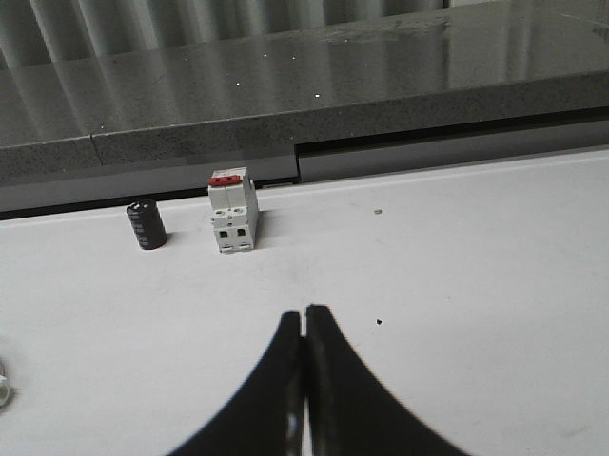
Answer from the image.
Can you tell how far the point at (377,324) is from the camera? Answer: 357 mm.
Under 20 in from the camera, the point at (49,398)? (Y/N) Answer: Y.
